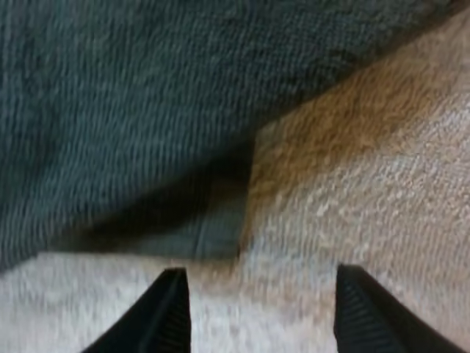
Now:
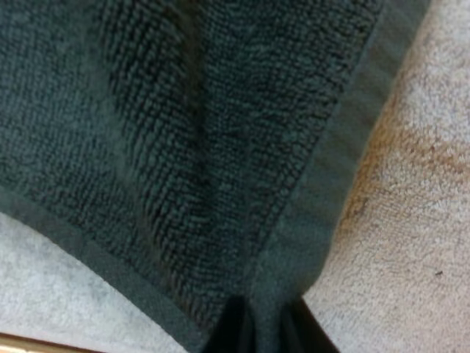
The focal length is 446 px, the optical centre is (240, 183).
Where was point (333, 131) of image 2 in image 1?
out of view
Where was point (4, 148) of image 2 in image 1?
out of view
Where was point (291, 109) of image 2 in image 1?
out of view
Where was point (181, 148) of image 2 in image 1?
out of view
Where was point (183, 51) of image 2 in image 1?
out of view
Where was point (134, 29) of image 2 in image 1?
out of view
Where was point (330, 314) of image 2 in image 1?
out of view
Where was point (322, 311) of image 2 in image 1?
out of view
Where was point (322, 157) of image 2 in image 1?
out of view
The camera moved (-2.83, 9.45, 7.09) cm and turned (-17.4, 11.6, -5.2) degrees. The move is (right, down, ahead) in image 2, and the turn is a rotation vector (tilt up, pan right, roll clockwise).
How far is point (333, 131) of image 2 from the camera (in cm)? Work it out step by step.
Match in image 1: out of view, so can't triangulate
Depth by eye ~ 15.6 cm
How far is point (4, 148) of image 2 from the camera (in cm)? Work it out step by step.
Match in image 1: out of view, so can't triangulate
Depth by eye ~ 14.6 cm
